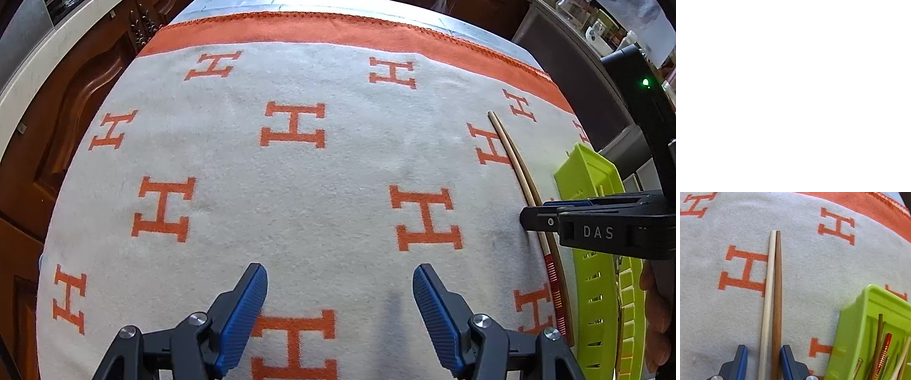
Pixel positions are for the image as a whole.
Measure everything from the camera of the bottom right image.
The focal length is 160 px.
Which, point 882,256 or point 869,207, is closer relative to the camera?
point 882,256

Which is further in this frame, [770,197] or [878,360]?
[770,197]

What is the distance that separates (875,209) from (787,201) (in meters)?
0.144

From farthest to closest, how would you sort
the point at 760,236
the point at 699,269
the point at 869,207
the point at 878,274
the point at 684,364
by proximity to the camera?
the point at 869,207
the point at 878,274
the point at 760,236
the point at 699,269
the point at 684,364

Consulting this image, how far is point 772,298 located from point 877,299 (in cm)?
8.7

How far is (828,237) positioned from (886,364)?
0.148 m

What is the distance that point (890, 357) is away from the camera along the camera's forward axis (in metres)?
0.140

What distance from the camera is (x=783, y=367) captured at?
101mm

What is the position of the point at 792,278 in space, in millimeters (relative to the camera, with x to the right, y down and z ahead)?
(-2, -7, 142)

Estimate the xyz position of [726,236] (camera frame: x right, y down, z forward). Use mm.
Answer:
(-66, -51, 141)

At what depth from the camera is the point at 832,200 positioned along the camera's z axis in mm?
188

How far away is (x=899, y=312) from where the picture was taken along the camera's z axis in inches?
4.80

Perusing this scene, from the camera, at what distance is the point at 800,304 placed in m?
0.137

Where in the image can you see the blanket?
(691, 291)

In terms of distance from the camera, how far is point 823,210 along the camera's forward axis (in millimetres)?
177

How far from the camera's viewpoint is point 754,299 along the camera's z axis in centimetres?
12.9

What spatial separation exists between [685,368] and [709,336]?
39mm

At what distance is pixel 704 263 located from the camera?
129 mm
